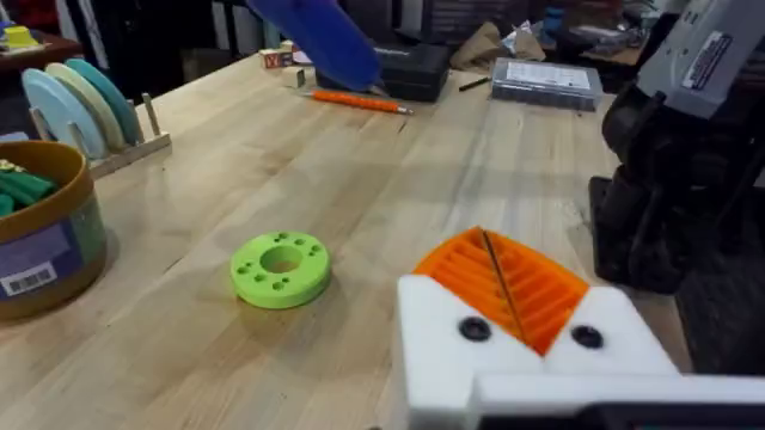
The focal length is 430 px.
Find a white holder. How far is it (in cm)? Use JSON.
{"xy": [104, 166], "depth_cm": 53.2}
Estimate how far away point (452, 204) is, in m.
0.52
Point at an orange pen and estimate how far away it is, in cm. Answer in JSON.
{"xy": [328, 96], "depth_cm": 75.7}
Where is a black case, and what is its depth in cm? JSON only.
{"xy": [415, 65], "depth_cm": 77.6}
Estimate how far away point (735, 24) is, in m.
0.30
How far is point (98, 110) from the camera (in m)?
0.50
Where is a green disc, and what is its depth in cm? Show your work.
Pixel: (280, 264)
Edges: (231, 270), (329, 270)
Span in pixels = 329 - 231 = 98 px
Physical span ≈ 8.5 cm
Depth = focal length * physical span / span in pixels = 430 * 8.5 / 98 = 37.3 cm
